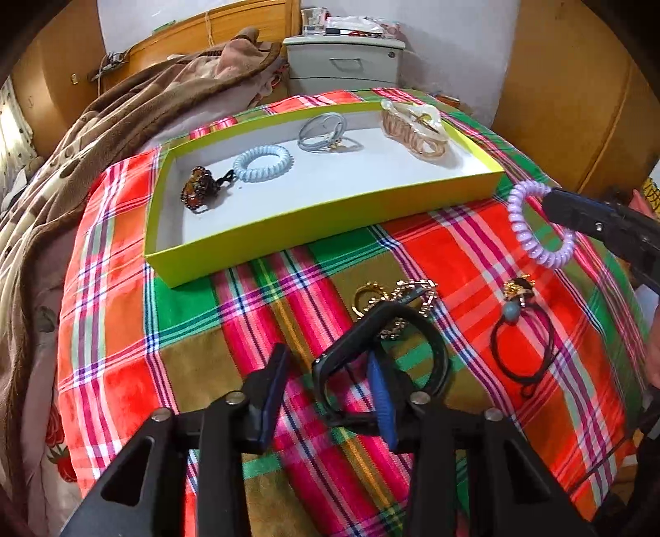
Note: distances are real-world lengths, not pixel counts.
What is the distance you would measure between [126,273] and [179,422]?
148 millimetres

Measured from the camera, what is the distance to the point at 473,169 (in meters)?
0.197

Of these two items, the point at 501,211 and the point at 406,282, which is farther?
the point at 501,211

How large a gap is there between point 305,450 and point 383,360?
0.058 metres

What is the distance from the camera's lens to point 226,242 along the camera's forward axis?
13.1 cm

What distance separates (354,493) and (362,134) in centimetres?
30.0

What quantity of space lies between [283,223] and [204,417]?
4.10 inches

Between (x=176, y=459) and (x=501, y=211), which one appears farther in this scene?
(x=501, y=211)

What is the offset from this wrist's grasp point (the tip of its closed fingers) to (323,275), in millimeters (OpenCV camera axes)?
(-1, -40, 17)

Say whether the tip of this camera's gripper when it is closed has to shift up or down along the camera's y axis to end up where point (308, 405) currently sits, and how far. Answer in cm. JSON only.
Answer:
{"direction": "down", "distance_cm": 2.4}

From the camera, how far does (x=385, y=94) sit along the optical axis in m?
0.323

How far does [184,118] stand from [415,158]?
1.550 feet

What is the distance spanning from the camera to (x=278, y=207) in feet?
0.579

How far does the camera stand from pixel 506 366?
115 mm

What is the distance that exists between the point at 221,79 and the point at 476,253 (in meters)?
0.687

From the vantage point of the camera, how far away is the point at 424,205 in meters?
0.167

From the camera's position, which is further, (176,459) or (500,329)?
(500,329)

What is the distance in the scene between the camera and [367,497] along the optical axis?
0.087 metres

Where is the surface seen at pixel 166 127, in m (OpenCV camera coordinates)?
(-0.318, -0.310, 0.358)

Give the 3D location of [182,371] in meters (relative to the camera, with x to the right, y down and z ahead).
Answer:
(-0.079, 0.048, 0.117)

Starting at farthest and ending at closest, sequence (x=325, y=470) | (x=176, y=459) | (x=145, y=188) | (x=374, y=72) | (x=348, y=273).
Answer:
(x=374, y=72) > (x=145, y=188) > (x=348, y=273) > (x=325, y=470) > (x=176, y=459)

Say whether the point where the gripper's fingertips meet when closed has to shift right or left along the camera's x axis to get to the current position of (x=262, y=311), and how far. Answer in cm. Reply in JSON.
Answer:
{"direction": "left", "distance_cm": 3.5}

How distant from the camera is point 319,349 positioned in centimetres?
12.8

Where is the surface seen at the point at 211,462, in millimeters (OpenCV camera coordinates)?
(-30, 46, 48)

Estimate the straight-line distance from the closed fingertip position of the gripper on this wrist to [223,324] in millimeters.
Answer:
58

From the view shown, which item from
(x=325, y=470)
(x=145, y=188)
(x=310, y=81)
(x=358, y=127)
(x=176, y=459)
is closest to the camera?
(x=176, y=459)

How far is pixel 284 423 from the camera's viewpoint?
10.8cm
